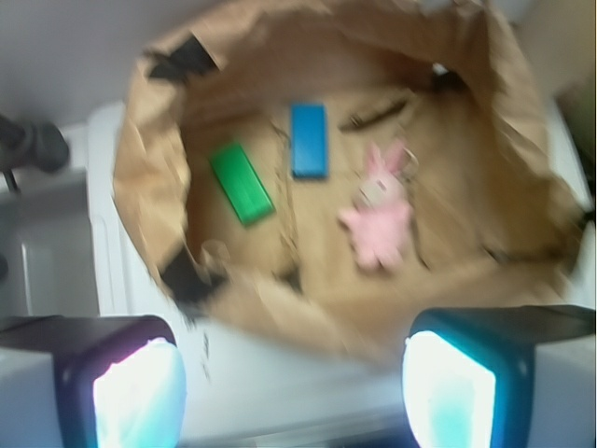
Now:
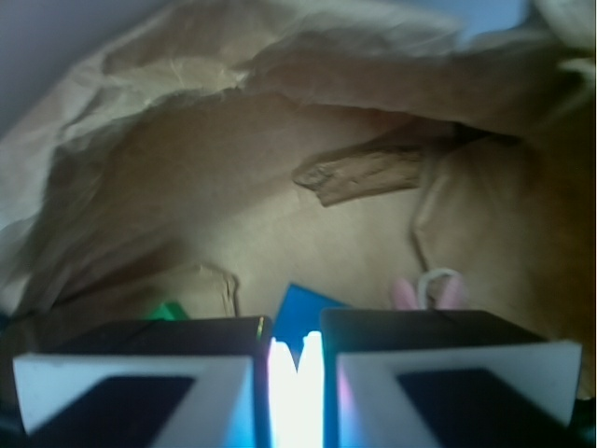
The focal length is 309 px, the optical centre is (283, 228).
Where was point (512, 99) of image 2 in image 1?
[446, 42]
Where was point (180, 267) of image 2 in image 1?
[256, 126]
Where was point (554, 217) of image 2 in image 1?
[484, 140]
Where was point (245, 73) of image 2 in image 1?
[330, 8]
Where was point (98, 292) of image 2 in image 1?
[202, 129]
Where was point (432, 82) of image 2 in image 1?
[412, 32]
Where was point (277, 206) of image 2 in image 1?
[321, 105]
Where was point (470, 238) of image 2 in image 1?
[431, 147]
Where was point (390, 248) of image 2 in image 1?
[382, 143]
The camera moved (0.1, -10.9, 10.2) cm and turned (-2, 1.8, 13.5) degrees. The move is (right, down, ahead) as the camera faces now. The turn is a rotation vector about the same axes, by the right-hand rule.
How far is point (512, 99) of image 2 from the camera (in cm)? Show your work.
Same point in image 1: (446, 42)
Lens distortion: too large to triangulate
Depth by eye: about 8.5 cm
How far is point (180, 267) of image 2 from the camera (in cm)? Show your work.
Same point in image 1: (256, 126)
Lens distortion: small
Without the rotation = (256, 126) rotated by (2, -1.8, -13.5) degrees = (221, 124)
Parallax in y = 124 - 267 = -143 px
Pixels from centre = 124 - 228 = -104 px
Depth = (focal length * move down - pixels from centre * move ahead) / parallax = (309 * (-10.9) - (-104) * 10.2) / (-143) = (-3368.1 - (-1060.8)) / (-143) = -2307.3 / (-143) = 16.1 cm
